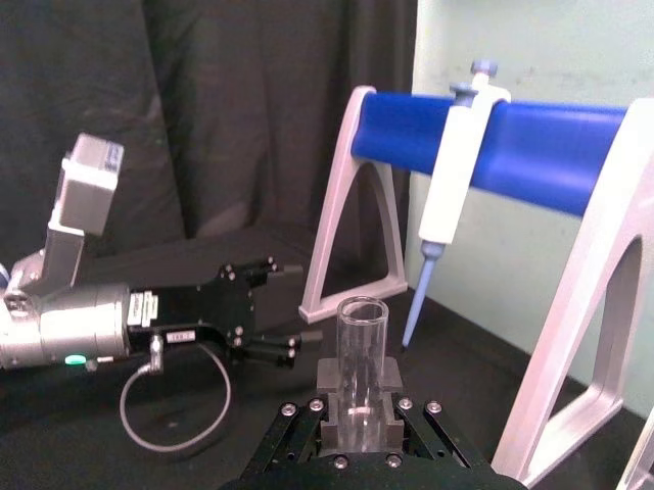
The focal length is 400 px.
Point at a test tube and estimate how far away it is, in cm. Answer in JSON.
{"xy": [364, 433], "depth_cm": 14.6}
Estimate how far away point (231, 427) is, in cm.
35.8
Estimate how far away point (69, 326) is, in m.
0.28
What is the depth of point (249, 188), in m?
0.77
